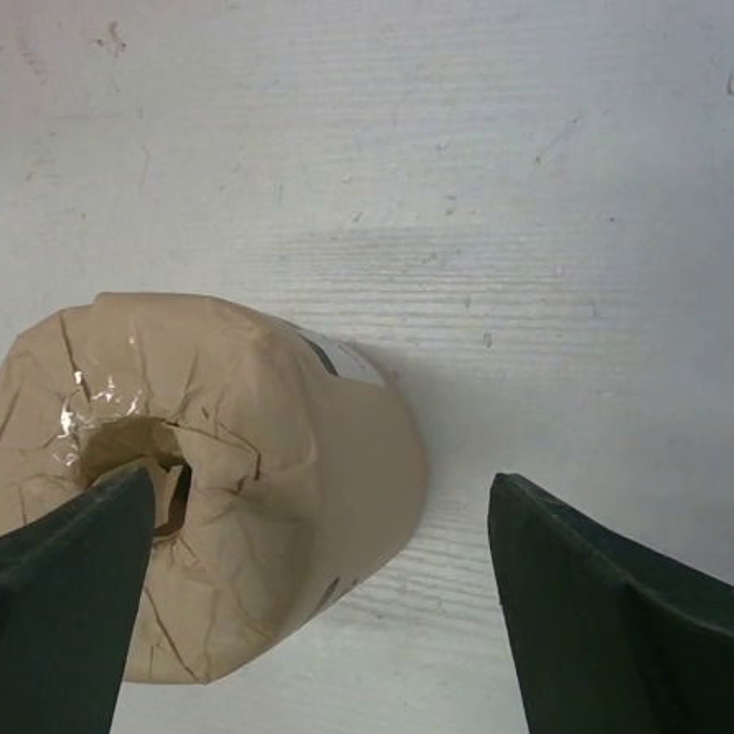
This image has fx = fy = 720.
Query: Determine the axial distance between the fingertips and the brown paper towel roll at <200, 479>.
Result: ~1.5 centimetres.
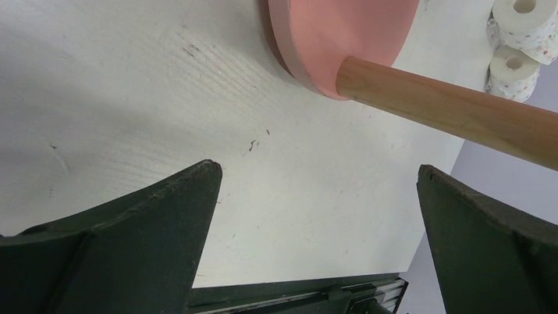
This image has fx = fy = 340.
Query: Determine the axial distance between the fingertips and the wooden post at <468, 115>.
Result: ~4.9 centimetres.
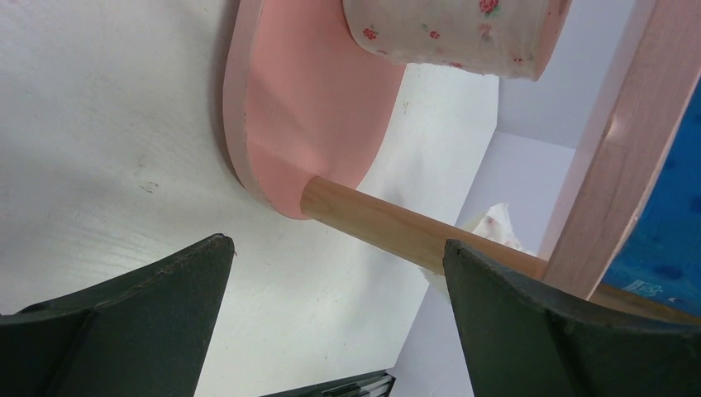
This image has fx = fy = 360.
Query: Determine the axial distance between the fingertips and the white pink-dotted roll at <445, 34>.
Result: ~11.6 centimetres.
